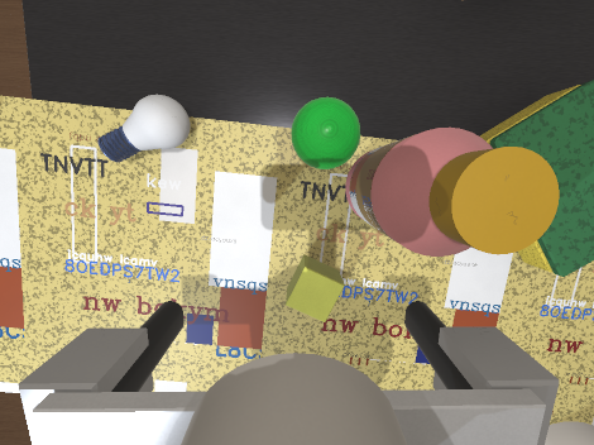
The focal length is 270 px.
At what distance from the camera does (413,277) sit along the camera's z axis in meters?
0.190

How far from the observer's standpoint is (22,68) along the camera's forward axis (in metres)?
0.825

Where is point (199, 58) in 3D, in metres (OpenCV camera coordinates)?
(-0.061, -0.102, 0.167)

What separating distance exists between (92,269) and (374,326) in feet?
0.664

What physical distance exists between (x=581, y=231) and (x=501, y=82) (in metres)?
0.102

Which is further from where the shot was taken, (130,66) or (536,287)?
(536,287)

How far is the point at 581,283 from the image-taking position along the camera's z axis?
0.624 ft

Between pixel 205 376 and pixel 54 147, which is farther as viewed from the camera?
pixel 205 376

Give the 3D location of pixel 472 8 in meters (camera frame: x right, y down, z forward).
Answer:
(0.108, -0.131, 0.161)

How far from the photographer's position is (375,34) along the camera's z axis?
0.164 m

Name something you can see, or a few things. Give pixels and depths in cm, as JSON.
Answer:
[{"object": "ball", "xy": [325, 133], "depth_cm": 13.6}, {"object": "sponge", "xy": [580, 171], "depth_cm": 14.8}, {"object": "bottle", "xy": [454, 194], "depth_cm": 7.3}, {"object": "bulb", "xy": [147, 129], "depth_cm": 14.6}, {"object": "block", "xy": [314, 288], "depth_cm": 16.3}]

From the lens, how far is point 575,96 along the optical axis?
141mm

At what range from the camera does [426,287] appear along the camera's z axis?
0.191 metres

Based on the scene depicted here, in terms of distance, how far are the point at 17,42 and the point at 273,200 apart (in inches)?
45.67

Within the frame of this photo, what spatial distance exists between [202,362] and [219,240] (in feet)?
0.304

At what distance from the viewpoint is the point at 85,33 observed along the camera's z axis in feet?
0.541

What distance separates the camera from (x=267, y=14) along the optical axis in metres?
0.163
